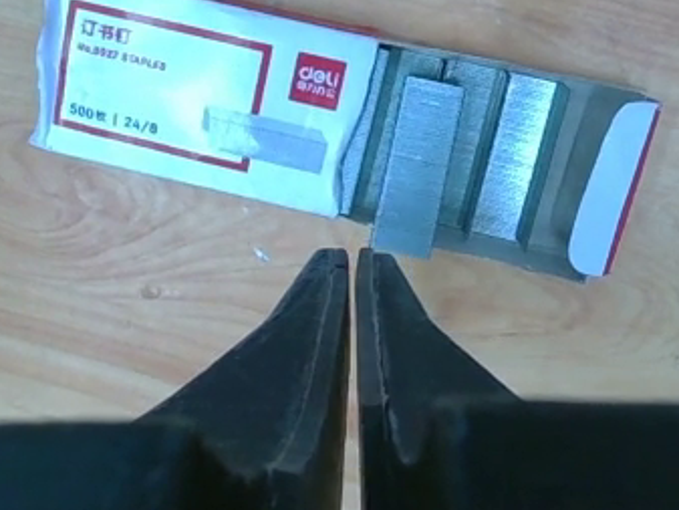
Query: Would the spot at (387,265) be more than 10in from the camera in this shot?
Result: no
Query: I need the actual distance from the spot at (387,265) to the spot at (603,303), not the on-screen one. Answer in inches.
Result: 2.9
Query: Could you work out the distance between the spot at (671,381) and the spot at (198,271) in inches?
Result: 4.3
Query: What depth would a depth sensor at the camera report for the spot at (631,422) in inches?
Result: 1.4
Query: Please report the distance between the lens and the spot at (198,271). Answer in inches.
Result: 7.9
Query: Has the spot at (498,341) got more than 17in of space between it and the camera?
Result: no
